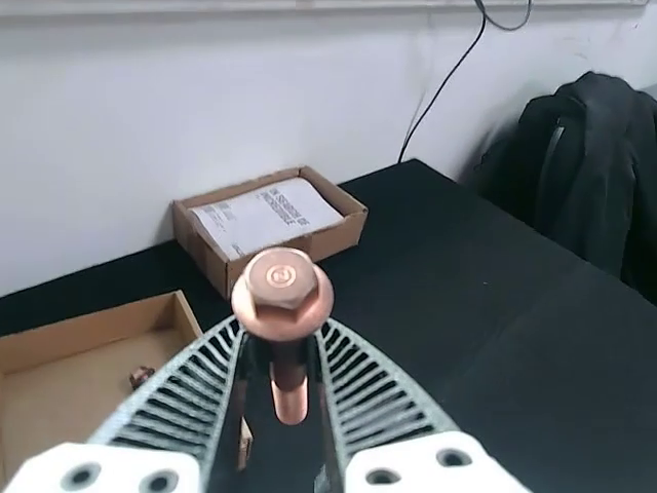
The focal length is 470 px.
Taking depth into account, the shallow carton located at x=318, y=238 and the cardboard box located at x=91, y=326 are 25 centimeters apart.
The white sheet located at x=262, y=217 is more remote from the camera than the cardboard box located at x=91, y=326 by 16 centimeters.
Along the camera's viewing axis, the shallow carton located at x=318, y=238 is 54 centimeters out.
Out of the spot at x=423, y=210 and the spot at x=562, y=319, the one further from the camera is the spot at x=423, y=210.
